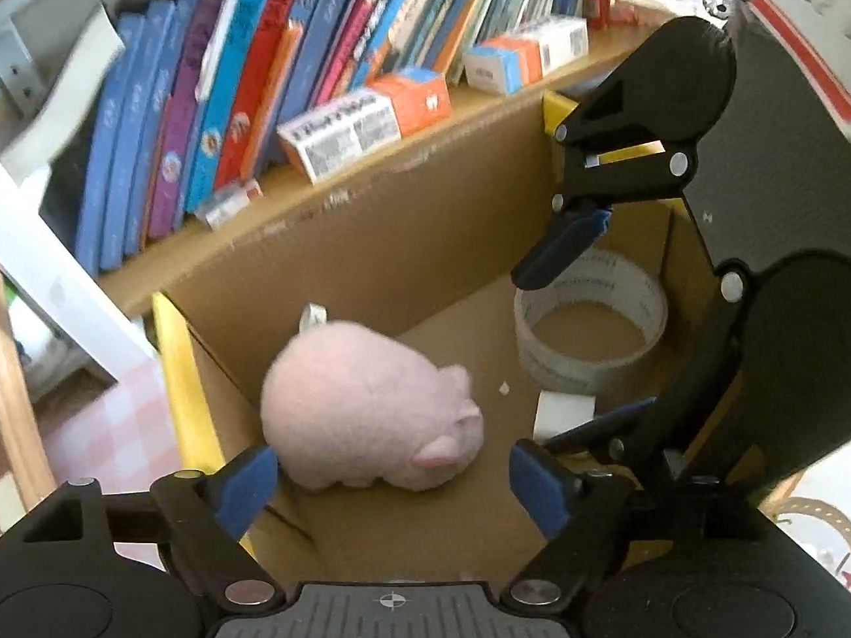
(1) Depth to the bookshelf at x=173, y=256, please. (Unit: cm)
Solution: 37.0 cm
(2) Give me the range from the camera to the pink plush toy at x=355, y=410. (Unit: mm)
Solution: 207 mm
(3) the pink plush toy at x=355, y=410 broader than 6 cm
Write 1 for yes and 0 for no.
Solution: 1
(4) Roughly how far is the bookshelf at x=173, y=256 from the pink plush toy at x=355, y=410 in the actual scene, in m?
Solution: 0.251 m
